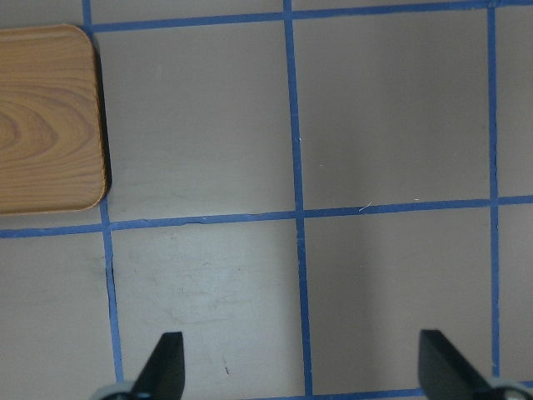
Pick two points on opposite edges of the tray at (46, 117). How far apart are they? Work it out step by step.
Real size ≈ 22.1 cm
Edge pixels: (45, 27), (55, 211)
Apparent size = sqrt((55 - 45)^2 + (211 - 27)^2) = 184 px
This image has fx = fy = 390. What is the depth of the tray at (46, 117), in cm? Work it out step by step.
Depth = focal length * real size / apparent size = 390 * 22.1 / 184 = 46.8 cm
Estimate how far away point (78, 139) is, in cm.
46.8
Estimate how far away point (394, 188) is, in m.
0.474
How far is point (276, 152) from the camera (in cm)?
47.2
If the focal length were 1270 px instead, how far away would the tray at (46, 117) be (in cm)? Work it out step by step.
Depth = focal length * real size / apparent size = 1270 * 22.1 / 184 = 152.5 cm
